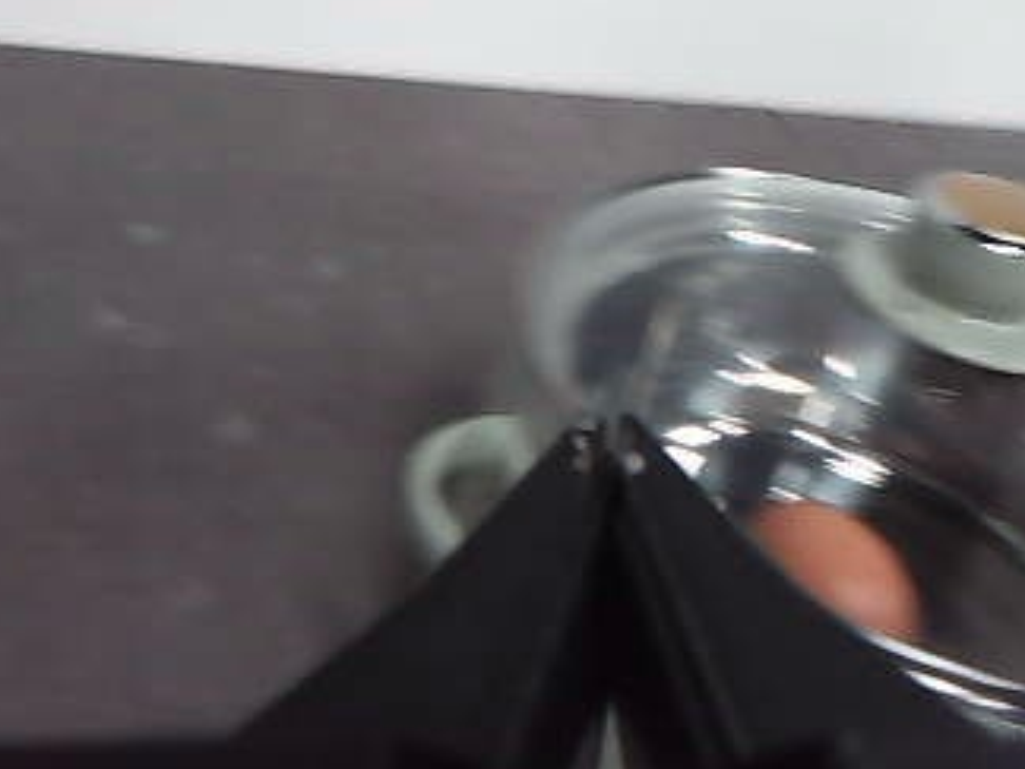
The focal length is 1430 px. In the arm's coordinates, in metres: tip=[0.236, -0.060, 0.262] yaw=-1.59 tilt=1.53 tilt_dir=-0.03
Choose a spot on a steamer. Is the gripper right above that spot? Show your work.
Steamer: at (472, 473)
Where the gripper would land: below the image
Error right in the image: about -0.001 m
Error up in the image: about 0.194 m
Image right, in the arm's axes = (cos(yaw), sin(yaw)) = (cos(-1.59), sin(-1.59)) = (-0.019, -1.000)
Image up, in the arm's axes = (-sin(yaw), cos(yaw)) = (1.000, -0.019)
Move = error right * image right + error up * image up = -0.001 * (-0.019, -1.000) + 0.194 * (1.000, -0.019) = (0.194, -0.003) m
Target = tip + move = (0.236, -0.060) + (0.194, -0.003) = (0.430, -0.063) m
Length of the move = sqrt(0.194^2 + (-0.003)^2) = 0.194 m
Lined up (within 0.02 m)? 0.194 >= 0.02, so no
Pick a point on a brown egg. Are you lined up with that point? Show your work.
Brown egg: at (843, 568)
Where the gripper would land: below the image
Error right in the image: about 0.110 m
Error up in the image: about 0.224 m
Image right, in the arm's axes = (cos(yaw), sin(yaw)) = (cos(-1.59), sin(-1.59)) = (-0.019, -1.000)
Image up, in the arm's axes = (-sin(yaw), cos(yaw)) = (1.000, -0.019)
Move = error right * image right + error up * image up = 0.110 * (-0.019, -1.000) + 0.224 * (1.000, -0.019) = (0.222, -0.114) m
Target = tip + move = (0.236, -0.060) + (0.222, -0.114) = (0.458, -0.174) m
Length of the move = sqrt(0.222^2 + (-0.114)^2) = 0.250 m
Lined up (within 0.02 m)? 0.250 >= 0.02, so no
